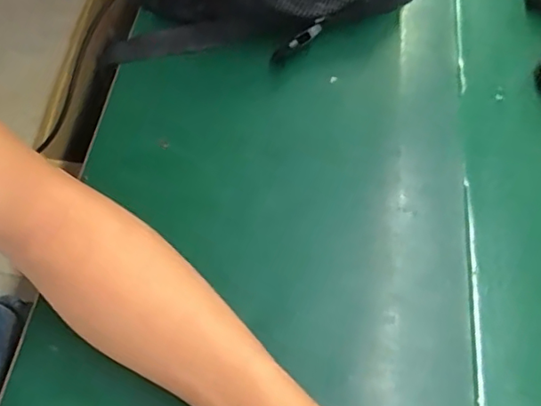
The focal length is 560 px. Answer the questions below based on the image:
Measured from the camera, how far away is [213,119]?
1.547ft

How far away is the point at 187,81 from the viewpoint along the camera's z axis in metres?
0.488

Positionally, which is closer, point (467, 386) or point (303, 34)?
point (467, 386)

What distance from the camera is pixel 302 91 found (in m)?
0.492

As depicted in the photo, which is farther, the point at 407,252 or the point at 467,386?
the point at 407,252

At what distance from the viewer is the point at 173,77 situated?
1.604 feet

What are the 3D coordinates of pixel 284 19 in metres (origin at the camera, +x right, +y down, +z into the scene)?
(0.011, -0.159, 0.481)

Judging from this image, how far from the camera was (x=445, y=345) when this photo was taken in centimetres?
39.1

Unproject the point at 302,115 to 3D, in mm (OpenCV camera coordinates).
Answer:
(27, -75, 480)

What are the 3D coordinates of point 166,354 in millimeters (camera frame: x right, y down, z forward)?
(-61, 89, 323)

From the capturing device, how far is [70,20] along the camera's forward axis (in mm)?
1450

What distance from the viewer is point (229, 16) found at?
0.497 m

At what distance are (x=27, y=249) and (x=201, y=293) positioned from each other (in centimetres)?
10.7

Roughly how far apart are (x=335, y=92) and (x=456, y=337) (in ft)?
0.731

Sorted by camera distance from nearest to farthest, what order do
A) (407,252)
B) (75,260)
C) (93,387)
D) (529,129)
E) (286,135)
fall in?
1. (75,260)
2. (93,387)
3. (407,252)
4. (286,135)
5. (529,129)

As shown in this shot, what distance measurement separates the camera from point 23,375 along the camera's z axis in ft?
1.169

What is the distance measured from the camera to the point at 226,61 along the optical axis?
50.1cm

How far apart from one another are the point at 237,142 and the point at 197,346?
7.77 inches

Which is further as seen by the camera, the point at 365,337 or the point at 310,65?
the point at 310,65

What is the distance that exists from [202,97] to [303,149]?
3.99 inches

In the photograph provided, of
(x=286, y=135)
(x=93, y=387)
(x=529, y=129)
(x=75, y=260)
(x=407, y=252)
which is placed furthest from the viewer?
(x=529, y=129)

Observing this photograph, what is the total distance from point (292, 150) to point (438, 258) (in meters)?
0.140

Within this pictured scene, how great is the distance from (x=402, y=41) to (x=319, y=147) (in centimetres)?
14.4
